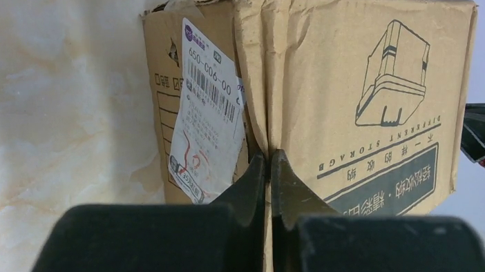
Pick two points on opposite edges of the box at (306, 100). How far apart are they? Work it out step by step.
Actual size ≈ 27.0 cm
Edge pixels: (152, 92), (463, 110)
Size in pixels = √((463 - 152)² + (110 - 92)²) = 312 px
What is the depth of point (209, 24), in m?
0.136
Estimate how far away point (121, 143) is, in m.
0.213
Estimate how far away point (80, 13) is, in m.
0.179
